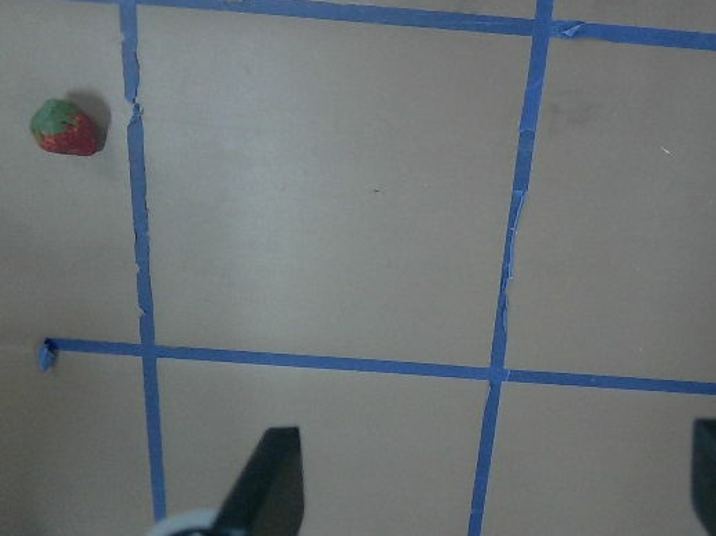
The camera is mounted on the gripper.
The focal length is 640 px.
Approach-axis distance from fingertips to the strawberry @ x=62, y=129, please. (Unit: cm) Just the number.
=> 21.4
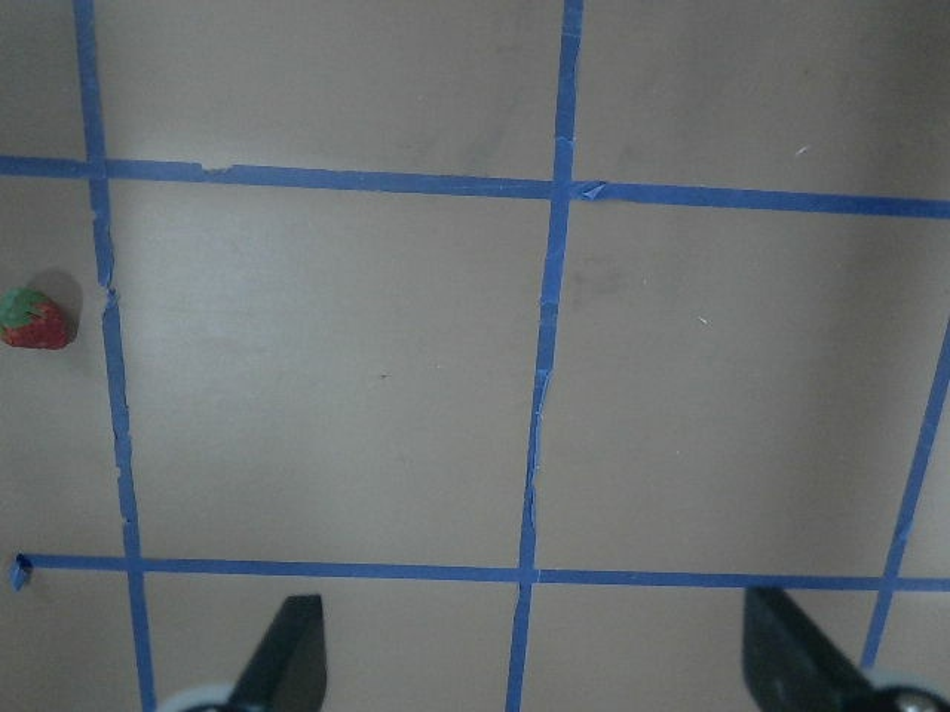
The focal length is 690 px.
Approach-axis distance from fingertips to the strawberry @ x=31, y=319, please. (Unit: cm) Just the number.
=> 19.5
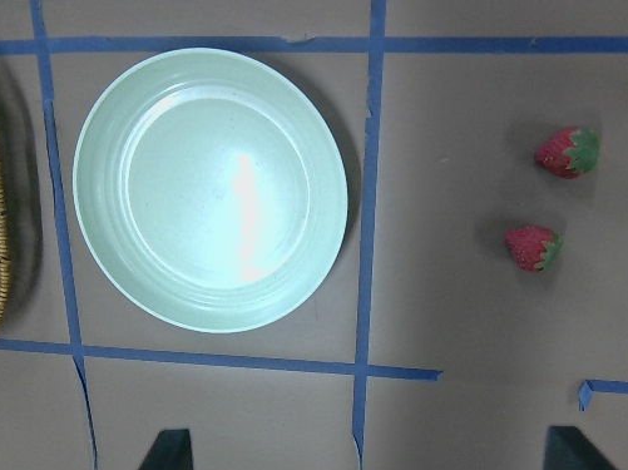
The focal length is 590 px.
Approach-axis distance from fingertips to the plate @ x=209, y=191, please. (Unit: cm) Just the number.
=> 27.9
